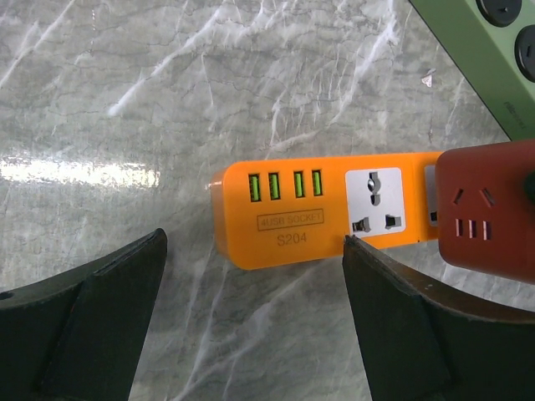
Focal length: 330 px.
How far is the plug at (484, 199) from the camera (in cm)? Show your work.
Actual size: about 5.4 cm
Opposite edges: (484, 145), (484, 272)
Size in pixels = 272 - 145 = 127 px
Distance from the camera = focal length * actual size / size in pixels = 330 * 5.4 / 127 = 14.0 cm
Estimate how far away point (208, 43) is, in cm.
17.3
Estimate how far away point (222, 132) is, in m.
0.174
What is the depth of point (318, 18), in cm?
19.3
